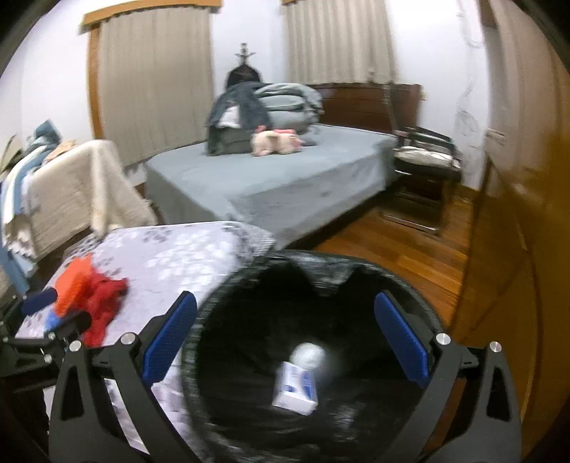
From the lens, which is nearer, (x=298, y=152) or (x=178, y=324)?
(x=178, y=324)

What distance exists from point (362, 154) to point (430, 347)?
1385 millimetres

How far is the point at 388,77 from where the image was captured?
62.96 inches

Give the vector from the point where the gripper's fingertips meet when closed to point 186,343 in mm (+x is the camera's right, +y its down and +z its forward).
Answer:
(-118, 92, 85)

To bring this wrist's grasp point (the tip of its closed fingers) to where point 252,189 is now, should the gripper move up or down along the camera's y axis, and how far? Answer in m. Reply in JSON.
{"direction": "up", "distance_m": 0.204}

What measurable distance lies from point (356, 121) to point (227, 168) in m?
1.761

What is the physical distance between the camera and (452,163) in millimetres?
949

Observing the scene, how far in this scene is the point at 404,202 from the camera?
157.8 cm

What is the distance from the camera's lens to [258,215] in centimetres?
84.0

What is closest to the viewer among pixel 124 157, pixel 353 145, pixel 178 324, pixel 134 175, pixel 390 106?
pixel 178 324

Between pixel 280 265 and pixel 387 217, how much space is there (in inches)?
51.60

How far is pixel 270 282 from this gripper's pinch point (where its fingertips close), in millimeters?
202

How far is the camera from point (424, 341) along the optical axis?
0.063 m

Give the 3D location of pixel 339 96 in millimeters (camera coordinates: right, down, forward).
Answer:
(616, -1585, 2107)

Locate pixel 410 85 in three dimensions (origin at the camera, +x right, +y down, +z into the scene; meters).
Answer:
(1.202, -1.432, 1.490)

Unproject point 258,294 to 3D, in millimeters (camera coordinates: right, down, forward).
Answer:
(-42, 90, 318)

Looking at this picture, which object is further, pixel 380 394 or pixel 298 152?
pixel 298 152

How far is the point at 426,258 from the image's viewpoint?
3.469 ft

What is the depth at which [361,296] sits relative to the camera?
32.4cm

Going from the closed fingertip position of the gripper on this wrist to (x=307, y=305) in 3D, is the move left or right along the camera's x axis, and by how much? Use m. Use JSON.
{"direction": "right", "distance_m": 0.033}

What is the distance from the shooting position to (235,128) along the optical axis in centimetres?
134.3

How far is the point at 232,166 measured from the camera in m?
1.083

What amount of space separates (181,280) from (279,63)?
3319 millimetres

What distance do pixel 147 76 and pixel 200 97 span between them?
771 mm

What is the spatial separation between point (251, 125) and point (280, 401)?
143.3cm

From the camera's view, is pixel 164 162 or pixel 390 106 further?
pixel 164 162

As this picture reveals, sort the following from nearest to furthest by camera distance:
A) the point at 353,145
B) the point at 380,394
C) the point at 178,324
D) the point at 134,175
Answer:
the point at 178,324, the point at 380,394, the point at 353,145, the point at 134,175
